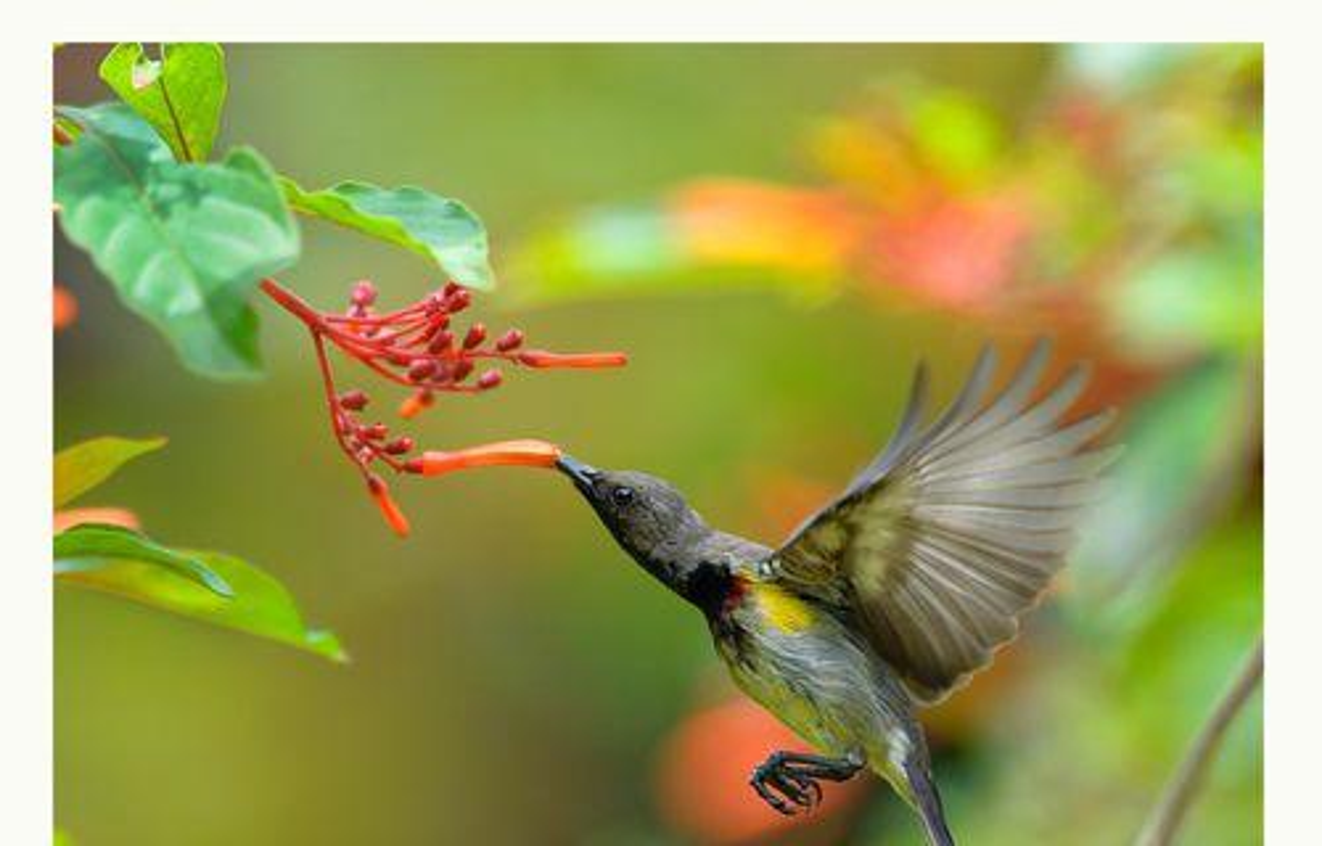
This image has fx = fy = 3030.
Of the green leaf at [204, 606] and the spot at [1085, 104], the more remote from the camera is the spot at [1085, 104].
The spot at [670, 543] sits 47.6 centimetres from the camera.
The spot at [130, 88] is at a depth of 41.4 centimetres.
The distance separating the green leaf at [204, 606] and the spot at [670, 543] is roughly 7.5 centimetres.
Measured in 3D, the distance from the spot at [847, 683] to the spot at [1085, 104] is 26.4 centimetres.
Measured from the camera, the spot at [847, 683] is 49.4 centimetres away.
